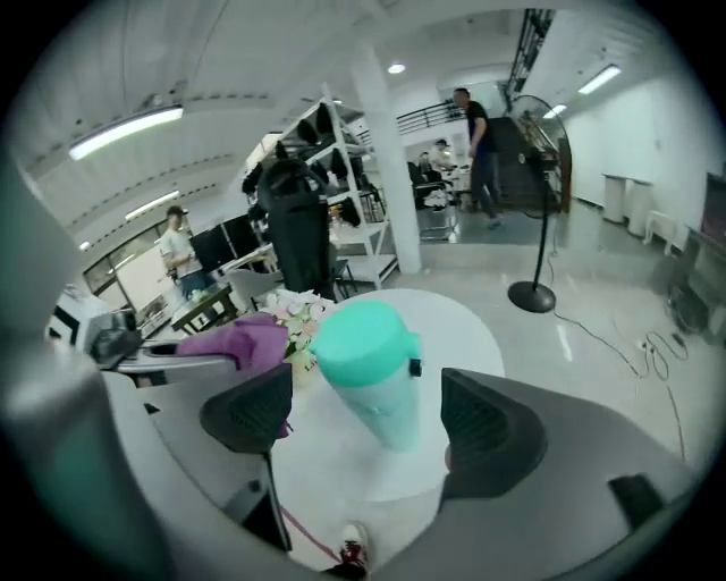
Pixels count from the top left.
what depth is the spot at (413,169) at ~184.9 cm.
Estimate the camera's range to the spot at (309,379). ~31.2 cm.
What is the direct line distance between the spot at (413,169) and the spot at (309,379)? ~233.4 cm.
